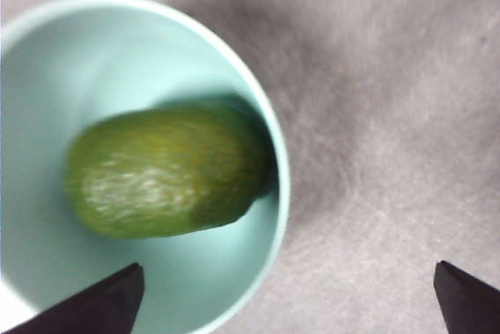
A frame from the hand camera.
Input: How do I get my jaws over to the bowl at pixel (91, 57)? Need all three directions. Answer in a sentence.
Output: In gripper coordinates, the offset from the fingertips to the bowl at pixel (91, 57) is 75 mm left, 61 mm up and 52 mm forward.
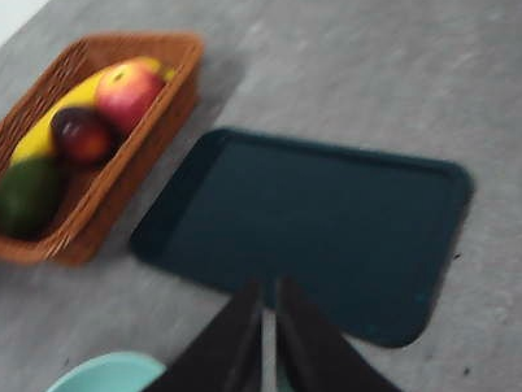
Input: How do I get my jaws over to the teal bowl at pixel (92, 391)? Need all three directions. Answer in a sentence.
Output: In gripper coordinates, the offset from the fingertips to the teal bowl at pixel (92, 391) is 117 mm left, 218 mm down and 207 mm forward.
